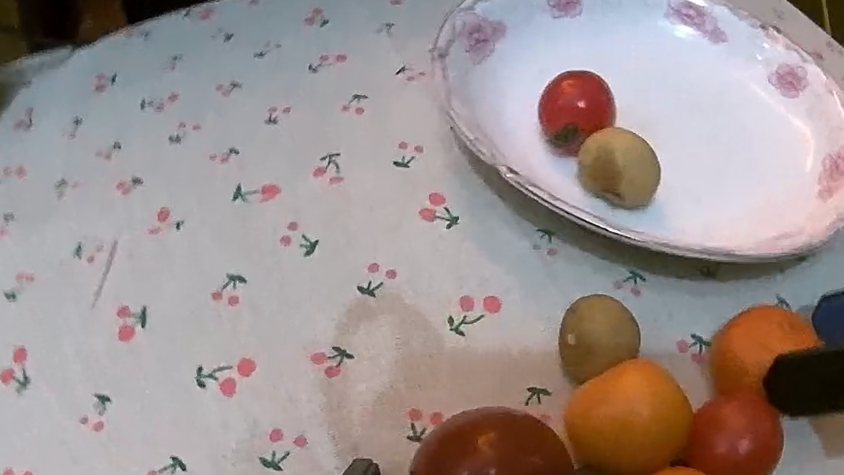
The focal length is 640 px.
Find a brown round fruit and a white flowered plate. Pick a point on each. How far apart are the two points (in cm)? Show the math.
Brown round fruit: pixel (617, 163), depth ≈ 20.9 cm
White flowered plate: pixel (803, 212), depth ≈ 22.2 cm
Offset across the image ≈ 8.0 cm
Depth offset = 22.2 - 20.9 = 1.3 cm
Straight-line distance = √(offset across the image² + depth offset²) = √(8.0² + 1.3²) = 8.1 cm
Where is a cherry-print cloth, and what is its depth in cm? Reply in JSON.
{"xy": [127, 292], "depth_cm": 19.6}
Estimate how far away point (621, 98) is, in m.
0.263
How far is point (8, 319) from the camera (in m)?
0.184
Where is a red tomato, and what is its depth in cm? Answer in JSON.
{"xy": [578, 106], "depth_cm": 22.2}
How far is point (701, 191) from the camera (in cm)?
23.6
